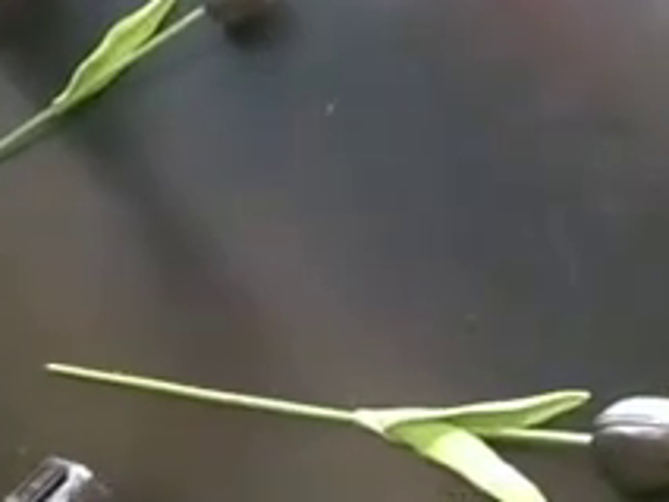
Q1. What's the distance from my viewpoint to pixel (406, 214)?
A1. 51.9 centimeters

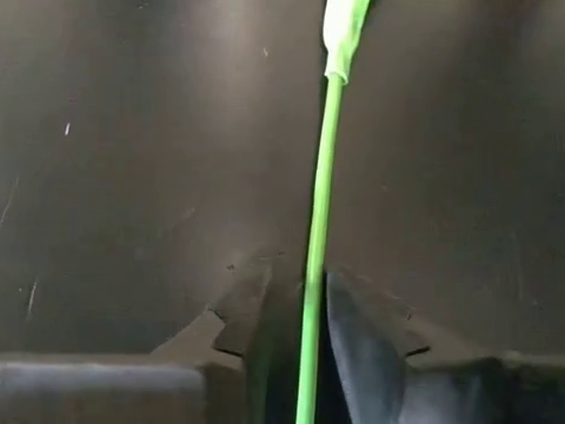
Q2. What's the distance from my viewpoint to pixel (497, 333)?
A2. 9.6 centimeters

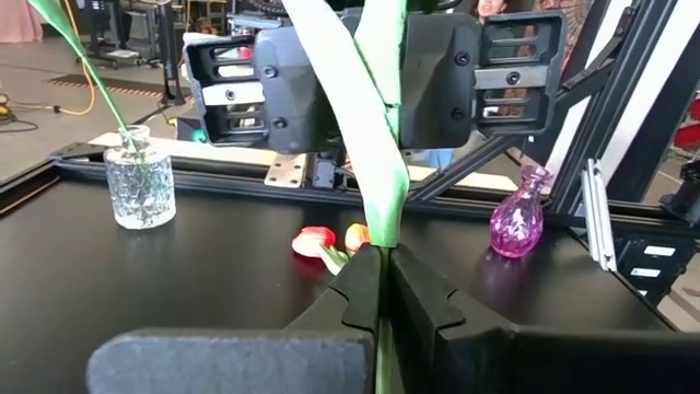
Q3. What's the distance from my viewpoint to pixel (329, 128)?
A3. 16.7 centimeters

